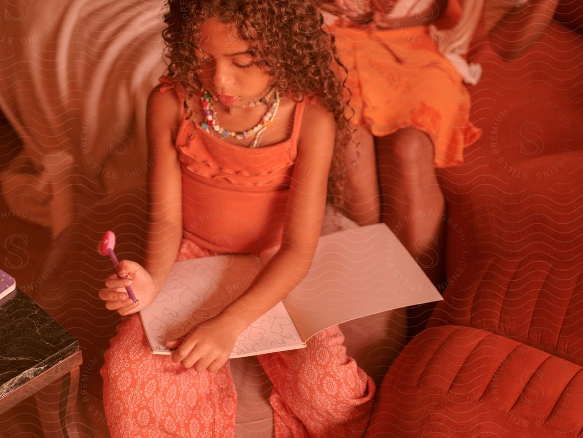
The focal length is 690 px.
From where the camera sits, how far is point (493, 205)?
3.60 feet

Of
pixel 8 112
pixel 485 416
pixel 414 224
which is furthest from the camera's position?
pixel 8 112

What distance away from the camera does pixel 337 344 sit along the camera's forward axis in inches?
41.3

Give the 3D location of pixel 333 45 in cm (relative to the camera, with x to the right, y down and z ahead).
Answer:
(6, -26, 103)

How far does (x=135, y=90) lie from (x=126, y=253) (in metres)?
0.30

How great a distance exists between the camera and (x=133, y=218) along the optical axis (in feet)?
3.94

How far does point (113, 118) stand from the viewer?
1315mm

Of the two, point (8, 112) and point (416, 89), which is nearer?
point (416, 89)

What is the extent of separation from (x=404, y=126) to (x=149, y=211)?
0.43 meters

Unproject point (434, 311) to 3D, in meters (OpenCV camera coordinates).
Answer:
(0.24, 0.15, 1.15)

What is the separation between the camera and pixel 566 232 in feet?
3.46

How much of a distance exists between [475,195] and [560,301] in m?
0.20

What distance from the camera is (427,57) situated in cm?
108

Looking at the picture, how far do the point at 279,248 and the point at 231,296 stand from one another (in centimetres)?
11

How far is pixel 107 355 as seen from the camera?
1.03 m

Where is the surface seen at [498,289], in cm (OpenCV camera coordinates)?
(32, 11, 109)

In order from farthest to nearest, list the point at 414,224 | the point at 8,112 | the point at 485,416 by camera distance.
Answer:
1. the point at 8,112
2. the point at 414,224
3. the point at 485,416

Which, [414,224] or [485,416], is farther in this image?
[414,224]

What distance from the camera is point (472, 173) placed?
43.1 inches

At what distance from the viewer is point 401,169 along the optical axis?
1.13 metres

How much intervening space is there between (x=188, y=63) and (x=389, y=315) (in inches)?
20.5

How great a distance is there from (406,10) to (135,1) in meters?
0.52
